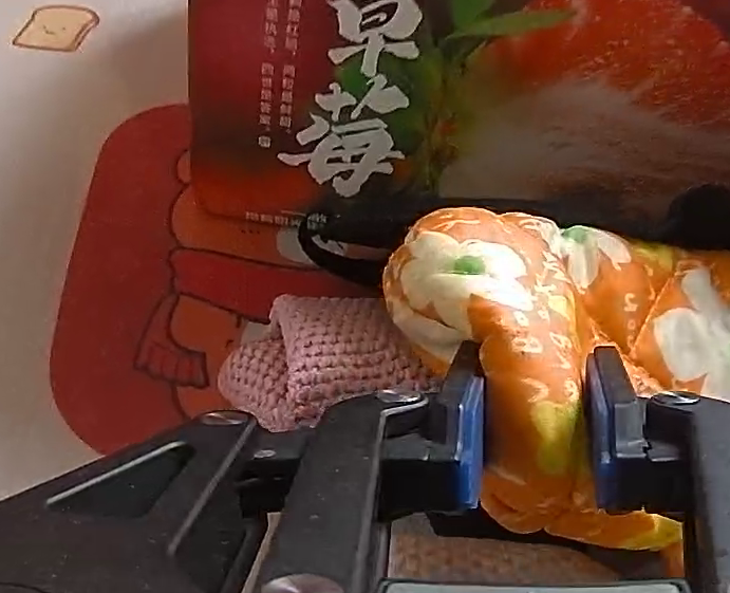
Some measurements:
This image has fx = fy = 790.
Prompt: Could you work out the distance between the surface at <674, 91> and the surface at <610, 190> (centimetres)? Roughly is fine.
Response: 5

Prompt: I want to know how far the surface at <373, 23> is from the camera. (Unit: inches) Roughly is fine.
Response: 9

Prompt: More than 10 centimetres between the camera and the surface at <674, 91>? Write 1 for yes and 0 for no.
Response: 1

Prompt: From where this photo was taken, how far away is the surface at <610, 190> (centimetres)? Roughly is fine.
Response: 27

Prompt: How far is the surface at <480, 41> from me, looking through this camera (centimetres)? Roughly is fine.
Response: 23

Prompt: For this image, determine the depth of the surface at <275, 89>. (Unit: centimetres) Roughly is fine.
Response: 25

